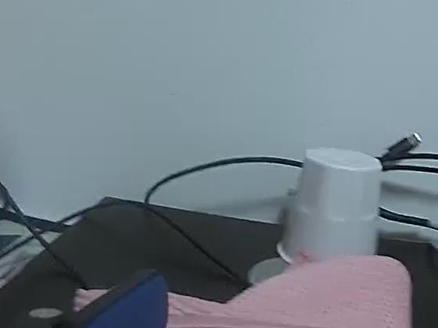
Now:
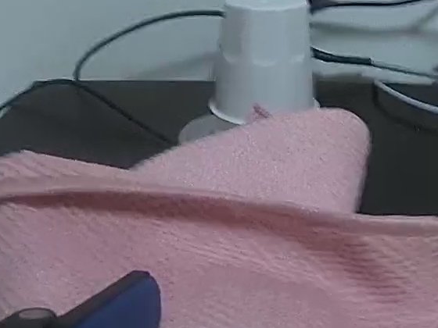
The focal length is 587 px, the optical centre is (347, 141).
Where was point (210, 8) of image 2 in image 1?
[281, 157]
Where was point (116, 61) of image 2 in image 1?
[188, 195]
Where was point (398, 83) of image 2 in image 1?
out of view
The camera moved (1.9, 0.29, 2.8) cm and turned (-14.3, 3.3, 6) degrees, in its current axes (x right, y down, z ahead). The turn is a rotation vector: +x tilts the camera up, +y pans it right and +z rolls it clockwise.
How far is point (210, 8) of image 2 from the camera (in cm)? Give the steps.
In image 1: (281, 157)
Lens distortion: too large to triangulate
Depth ≈ 39.9 cm
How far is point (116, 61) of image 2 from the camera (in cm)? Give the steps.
In image 1: (188, 195)
Lens distortion: too large to triangulate
Depth ≈ 40.7 cm
